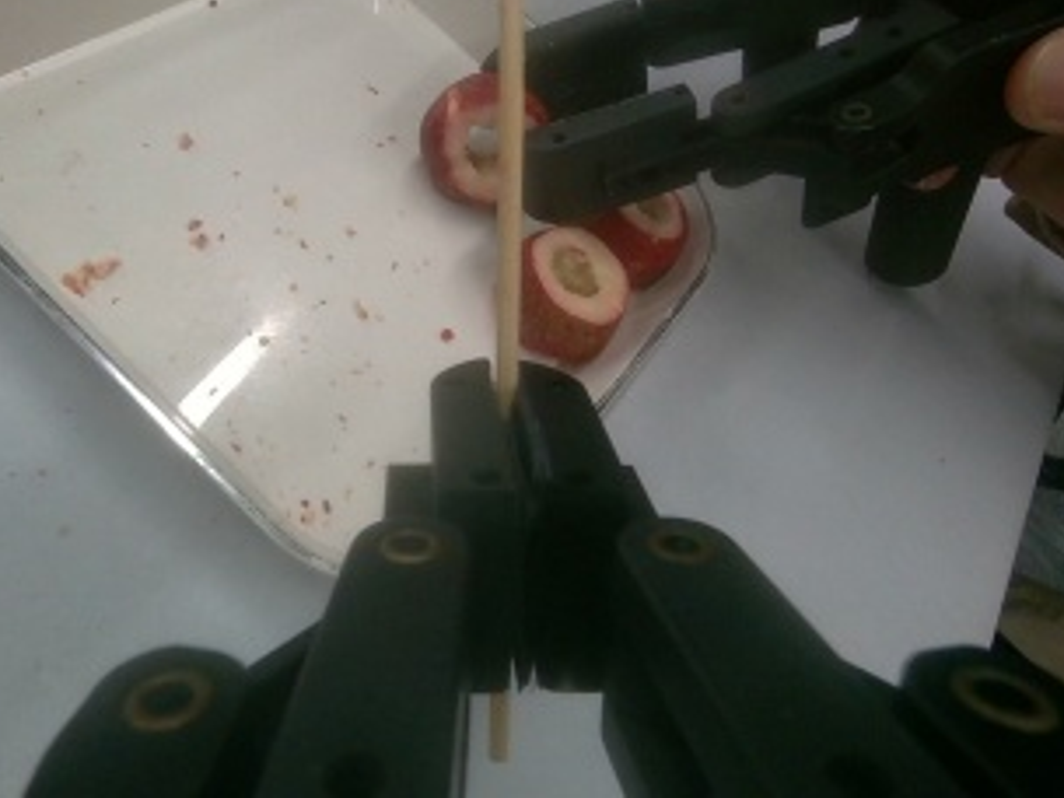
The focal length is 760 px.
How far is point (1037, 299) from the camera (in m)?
0.279
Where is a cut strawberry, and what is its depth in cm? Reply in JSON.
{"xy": [572, 278], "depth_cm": 17.9}
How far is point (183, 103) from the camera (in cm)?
17.6
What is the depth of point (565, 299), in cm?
16.7
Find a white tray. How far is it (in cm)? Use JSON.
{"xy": [152, 113], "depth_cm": 17.2}
